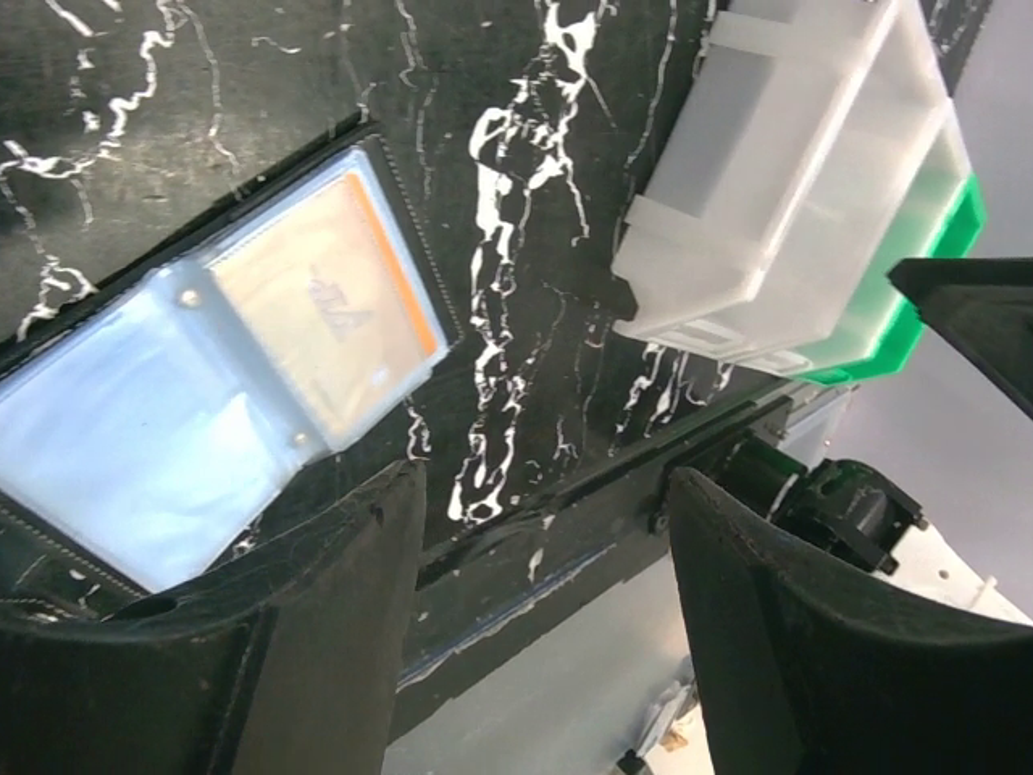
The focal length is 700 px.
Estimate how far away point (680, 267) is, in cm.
32.3
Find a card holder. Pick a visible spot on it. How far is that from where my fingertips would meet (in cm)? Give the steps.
Where the fingertips would meet: pixel (542, 478), depth ≈ 14.9 cm
Card holder: pixel (126, 444), depth ≈ 20.4 cm
Forward = object depth - fingertip depth = 20.4 - 14.9 = 5.5 cm
Right of the fingertips ≈ -12.4 cm
Down from the fingertips ≈ -0.3 cm
Straight-line distance = √(forward² + right² + down²) = √(5.5² + (-12.4)² + (-0.3)²) = 13.6 cm
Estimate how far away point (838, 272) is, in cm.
39.0
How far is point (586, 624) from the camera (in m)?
0.560
